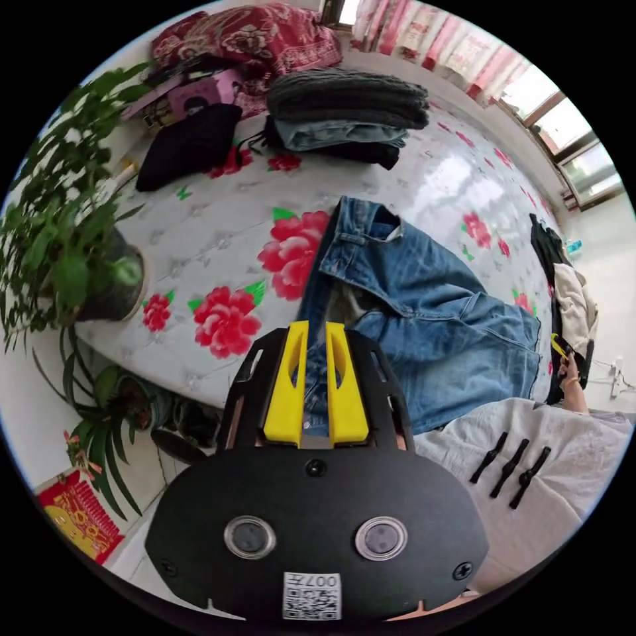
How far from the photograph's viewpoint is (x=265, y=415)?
67mm

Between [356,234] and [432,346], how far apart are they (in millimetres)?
252

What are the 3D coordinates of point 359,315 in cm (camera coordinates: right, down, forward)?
(6.5, -1.5, 30.5)

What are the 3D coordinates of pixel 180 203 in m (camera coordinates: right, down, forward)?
(-0.336, -0.288, 0.314)

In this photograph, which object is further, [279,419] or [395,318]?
[395,318]

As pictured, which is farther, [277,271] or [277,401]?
[277,271]

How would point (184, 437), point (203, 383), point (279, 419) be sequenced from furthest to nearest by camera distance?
point (184, 437) → point (203, 383) → point (279, 419)

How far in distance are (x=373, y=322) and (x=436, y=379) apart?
0.20 meters

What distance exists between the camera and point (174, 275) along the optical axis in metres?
0.30

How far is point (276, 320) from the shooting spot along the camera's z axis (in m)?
0.32

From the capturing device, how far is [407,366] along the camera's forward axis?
1.037 ft

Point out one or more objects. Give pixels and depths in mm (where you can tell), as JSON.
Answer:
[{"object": "black garment", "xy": [188, 142]}, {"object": "blue jeans", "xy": [430, 318], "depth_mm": 312}, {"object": "potted plant", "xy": [72, 258]}, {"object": "white flowered bed", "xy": [212, 225], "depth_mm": 320}, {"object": "red quilt", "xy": [252, 36]}]

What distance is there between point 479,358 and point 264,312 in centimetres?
51.1

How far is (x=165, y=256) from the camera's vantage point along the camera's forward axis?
0.30m

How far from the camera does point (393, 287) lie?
32.1 cm

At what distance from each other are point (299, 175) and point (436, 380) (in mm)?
546

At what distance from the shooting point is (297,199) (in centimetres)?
34.3

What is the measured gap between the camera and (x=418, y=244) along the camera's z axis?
33.3cm
